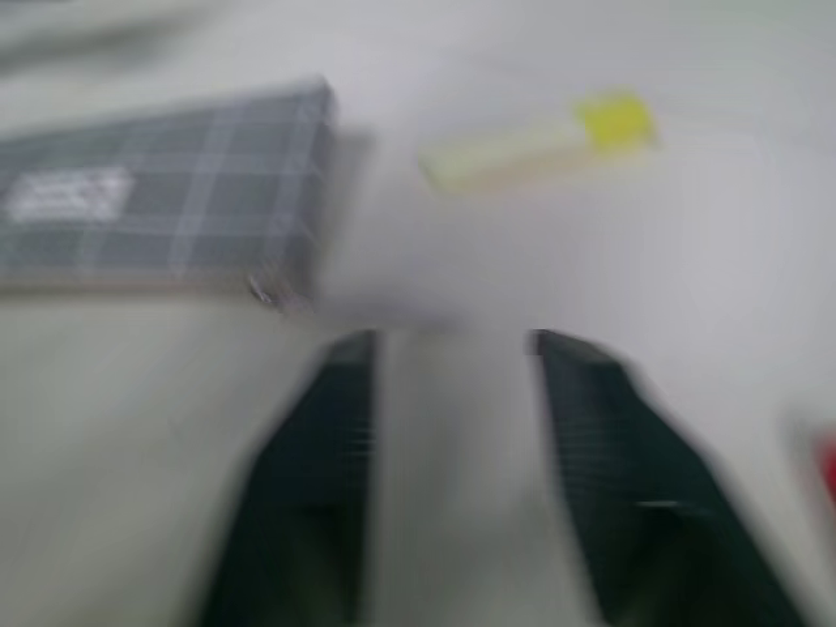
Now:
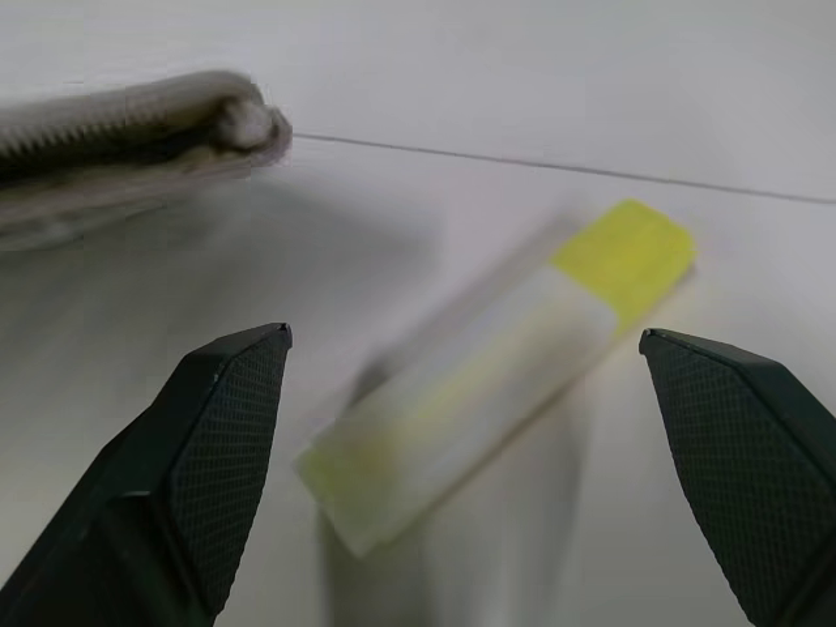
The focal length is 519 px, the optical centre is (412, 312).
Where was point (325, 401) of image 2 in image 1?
[417, 140]
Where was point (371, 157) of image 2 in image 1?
[489, 62]
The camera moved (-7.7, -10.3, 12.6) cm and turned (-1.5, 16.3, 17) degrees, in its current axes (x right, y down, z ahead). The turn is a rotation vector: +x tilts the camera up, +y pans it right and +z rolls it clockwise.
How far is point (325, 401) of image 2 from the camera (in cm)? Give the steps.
In image 1: (417, 140)
Lens distortion: small
With the camera's turn undone = (417, 140) rotated by (1.5, -16.3, -17) degrees = (210, 144)
Parallax in y = 144 − 401 = -257 px
Pixels from centre = 144 − 312 = -168 px
Depth = (focal length × move down − pixels from centre × move ahead) / parallax = (519 × (-10.3) − (-168) × 12.6) / (-257) = (-5345.7 − (-2116.8)) / (-257) = -3228.9 / (-257) = 12.6 cm
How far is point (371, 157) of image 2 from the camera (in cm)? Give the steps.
In image 1: (489, 62)
Lens distortion: small
With the camera's turn undone = (489, 62) rotated by (1.5, -16.3, -17) degrees = (261, 50)
Parallax in x = 261 − 371 = -110 px
Pixels from centre = 261 − 412 = -151 px
Depth = (focal length × move right − pixels from centre × move ahead) / parallax = (519 × (-7.7) − (-151) × 12.6) / (-110) = (-3996.3 − (-1902.6)) / (-110) = -2093.7 / (-110) = 19.0 cm
